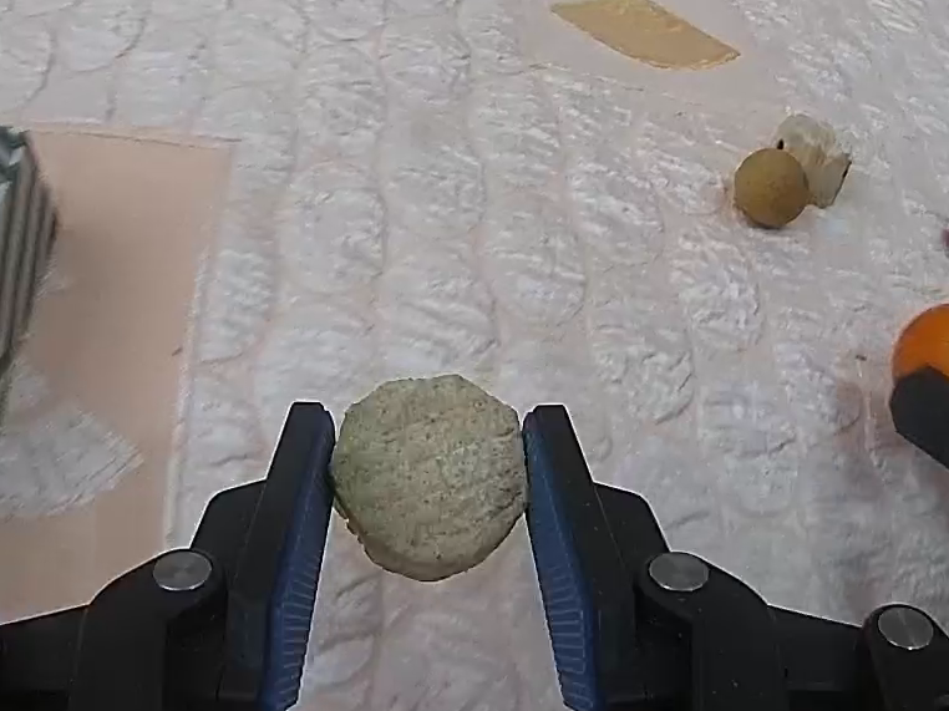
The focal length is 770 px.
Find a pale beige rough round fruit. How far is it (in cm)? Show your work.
Location: (430, 477)
Endpoints: (413, 378), (446, 575)
Apparent size = √((446 − 413)² + (575 − 378)²) = 200 px
Physical size ≈ 3.0 cm
Distance from the camera = focal length × physical size ÷ apparent size = 770 × 3.0 ÷ 200 = 11.6 cm
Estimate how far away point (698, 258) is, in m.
0.217
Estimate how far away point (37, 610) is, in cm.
13.5
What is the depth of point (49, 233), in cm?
18.1
